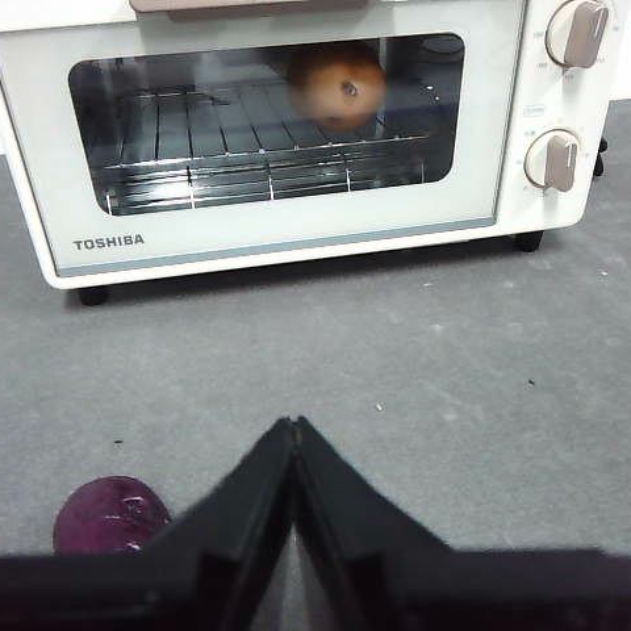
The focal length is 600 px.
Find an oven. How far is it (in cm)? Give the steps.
Location: (295, 222)
Edge pixels: (5, 152), (601, 152)
Size in pixels = 601 − 5 = 596 px
True size ≈ 36.2 cm
Distance = focal length × true size ÷ size in pixels = 600 × 36.2 ÷ 596 = 36.4 cm
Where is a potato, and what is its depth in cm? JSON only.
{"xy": [337, 84], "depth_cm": 34.5}
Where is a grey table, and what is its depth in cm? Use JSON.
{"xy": [492, 380], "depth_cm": 32.4}
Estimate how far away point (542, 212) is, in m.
0.407
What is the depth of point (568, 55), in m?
0.347
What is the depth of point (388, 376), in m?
0.331
